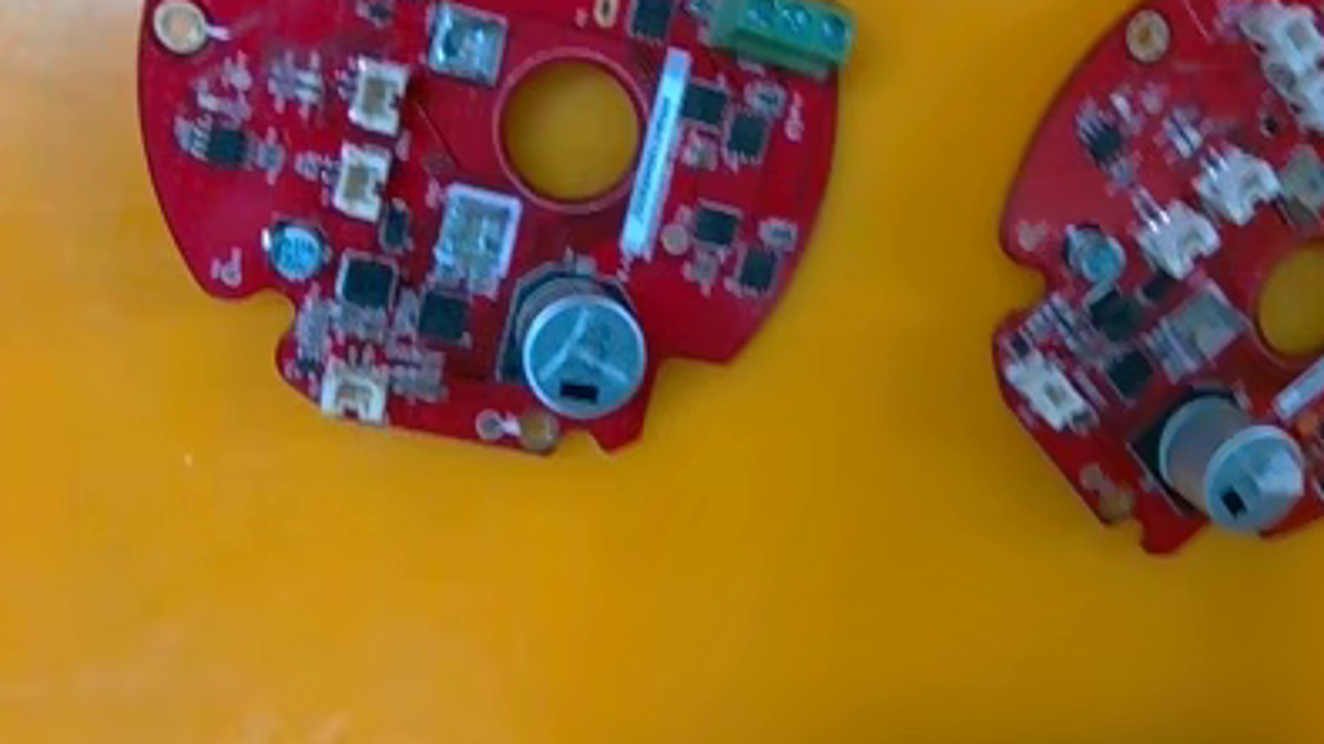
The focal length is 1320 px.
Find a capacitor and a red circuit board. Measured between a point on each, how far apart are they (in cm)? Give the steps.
Capacitor: pixel (1241, 474), depth ≈ 18.7 cm
Red circuit board: pixel (1181, 78), depth ≈ 18.1 cm
Difference in the image plane ≈ 5.5 cm
Depth difference = 18.7 - 18.1 = 0.6 cm
Total distance = √(difference in the image plane² + depth difference²) = √(5.5² + 0.6²) = 5.5 cm
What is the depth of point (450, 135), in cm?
17.4
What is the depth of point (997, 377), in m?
0.19
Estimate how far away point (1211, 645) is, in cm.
22.1
